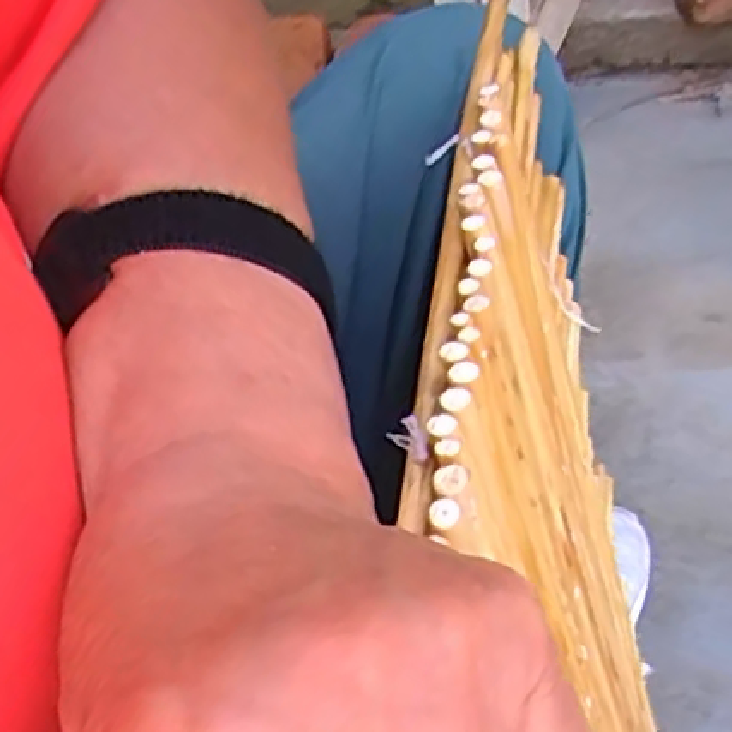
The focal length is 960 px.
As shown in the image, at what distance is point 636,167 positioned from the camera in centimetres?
112.9

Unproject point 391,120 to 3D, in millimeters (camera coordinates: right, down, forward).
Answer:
(12, -109, 440)

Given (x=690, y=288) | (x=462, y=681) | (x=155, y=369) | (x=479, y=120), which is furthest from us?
(x=690, y=288)

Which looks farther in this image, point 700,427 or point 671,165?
point 671,165

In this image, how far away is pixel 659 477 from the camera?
0.81 metres

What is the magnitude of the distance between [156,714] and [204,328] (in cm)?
10.1

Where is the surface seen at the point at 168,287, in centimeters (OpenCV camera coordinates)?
(-4.3, -1.7, 21.5)

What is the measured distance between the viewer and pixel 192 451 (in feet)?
0.60

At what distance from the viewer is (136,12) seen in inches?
10.45

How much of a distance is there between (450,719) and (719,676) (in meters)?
0.62

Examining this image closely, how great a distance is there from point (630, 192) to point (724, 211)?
106 mm

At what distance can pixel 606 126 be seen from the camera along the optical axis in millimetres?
1168

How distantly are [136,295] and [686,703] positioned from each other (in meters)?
0.58

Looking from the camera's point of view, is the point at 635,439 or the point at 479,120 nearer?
the point at 479,120

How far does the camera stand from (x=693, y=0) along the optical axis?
1099mm

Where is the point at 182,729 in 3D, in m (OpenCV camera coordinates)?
(-0.023, 0.045, 0.117)

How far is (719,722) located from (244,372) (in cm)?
58.4

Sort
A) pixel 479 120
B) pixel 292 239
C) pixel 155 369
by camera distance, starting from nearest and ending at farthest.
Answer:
pixel 155 369 < pixel 292 239 < pixel 479 120

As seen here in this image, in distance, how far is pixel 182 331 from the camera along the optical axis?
0.21m

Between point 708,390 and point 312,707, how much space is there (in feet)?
2.63

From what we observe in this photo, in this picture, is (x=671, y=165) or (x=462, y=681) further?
(x=671, y=165)

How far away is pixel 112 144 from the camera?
0.803 ft

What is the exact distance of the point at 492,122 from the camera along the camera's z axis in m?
0.29
